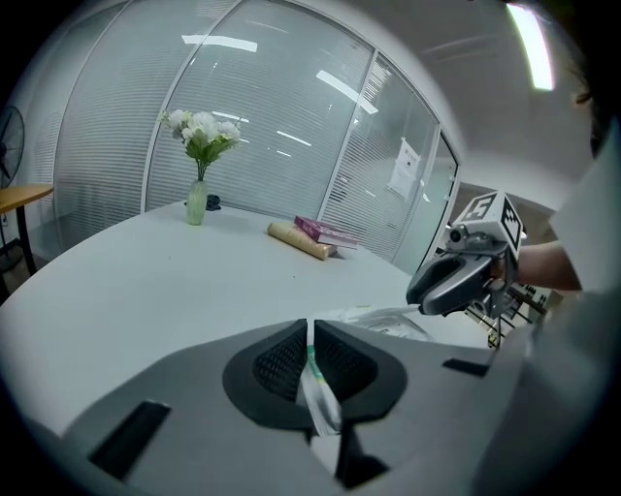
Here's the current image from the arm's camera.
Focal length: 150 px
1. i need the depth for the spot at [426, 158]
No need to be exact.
48 inches
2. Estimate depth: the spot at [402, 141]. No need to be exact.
40 inches
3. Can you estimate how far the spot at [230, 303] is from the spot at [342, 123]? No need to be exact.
45 inches
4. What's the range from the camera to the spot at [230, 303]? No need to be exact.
7 inches
